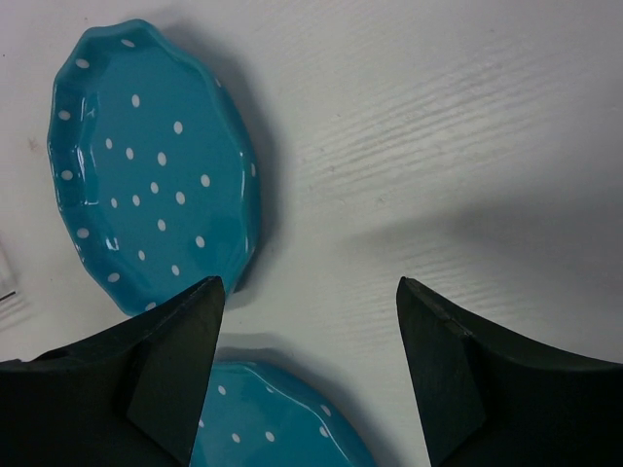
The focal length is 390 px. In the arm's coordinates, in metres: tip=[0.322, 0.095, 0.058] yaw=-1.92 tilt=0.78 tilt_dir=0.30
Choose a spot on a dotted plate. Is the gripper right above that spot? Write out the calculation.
Dotted plate: pixel (152, 158)
Where the gripper would land: (365, 248)
Error right in the image ≈ -0.147 m
Error up in the image ≈ 0.042 m
Image right, in the arm's axes = (cos(yaw), sin(yaw)) = (cos(-1.92), sin(-1.92)) = (-0.342, -0.940)
Image up, in the arm's axes = (-sin(yaw), cos(yaw)) = (0.940, -0.342)
Move = error right × image right + error up × image up = -0.147 × (-0.342, -0.940) + 0.042 × (0.940, -0.342) = (0.090, 0.124) m
New position = tip + move = (0.322, 0.095) + (0.090, 0.124) = (0.412, 0.219) m
Distance to move = √(0.090² + 0.124²) = 0.153 m
Lined up (within 0.02 m)? 0.153 ≥ 0.02, so no
